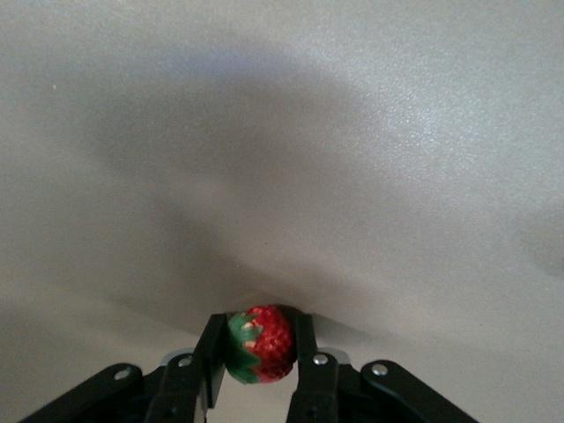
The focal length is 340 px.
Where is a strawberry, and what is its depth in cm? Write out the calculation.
Position in the image: (261, 344)
Edges: (260, 306), (260, 382)
Span in pixels = 382 − 306 = 76 px
True span ≈ 2.9 cm
Distance = focal length × true span / span in pixels = 340 × 2.9 / 76 = 13.0 cm
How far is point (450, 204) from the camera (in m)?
0.135
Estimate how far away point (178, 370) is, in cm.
11.4
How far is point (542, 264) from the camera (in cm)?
13.8
